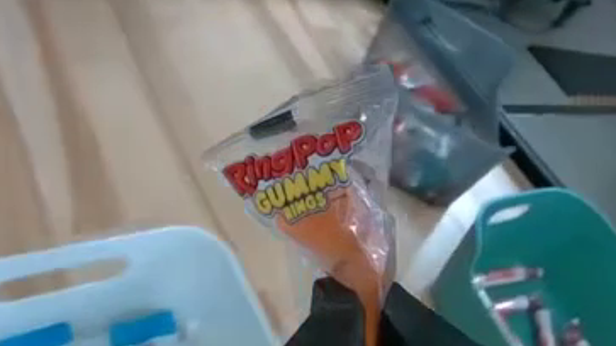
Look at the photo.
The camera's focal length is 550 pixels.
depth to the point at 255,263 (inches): 14.1
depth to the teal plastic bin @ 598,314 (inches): 16.3
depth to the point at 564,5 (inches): 145.1
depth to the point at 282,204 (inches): 3.9
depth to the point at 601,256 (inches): 16.3
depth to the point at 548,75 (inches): 117.7
